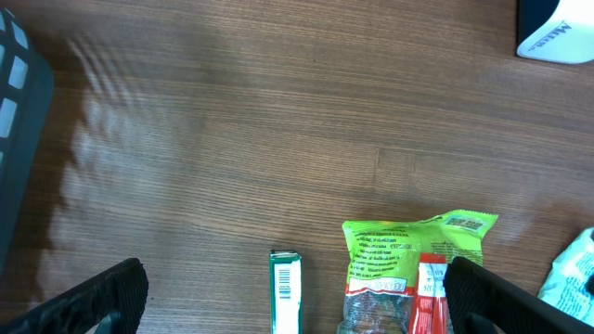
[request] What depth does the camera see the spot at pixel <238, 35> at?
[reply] 28.7 centimeters
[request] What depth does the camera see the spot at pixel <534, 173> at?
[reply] 30.1 centimeters
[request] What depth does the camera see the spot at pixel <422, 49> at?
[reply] 30.5 centimeters
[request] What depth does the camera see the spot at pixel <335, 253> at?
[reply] 27.1 centimeters
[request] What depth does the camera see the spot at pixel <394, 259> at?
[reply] 24.0 centimeters
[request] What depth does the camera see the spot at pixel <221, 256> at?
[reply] 26.1 centimeters
